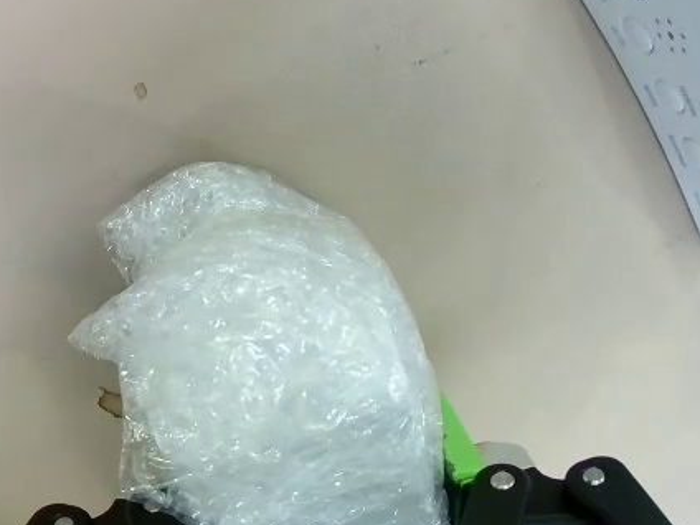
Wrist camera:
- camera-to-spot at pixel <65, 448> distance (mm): 179
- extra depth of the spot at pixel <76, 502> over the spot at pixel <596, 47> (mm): 26
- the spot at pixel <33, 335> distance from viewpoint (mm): 163
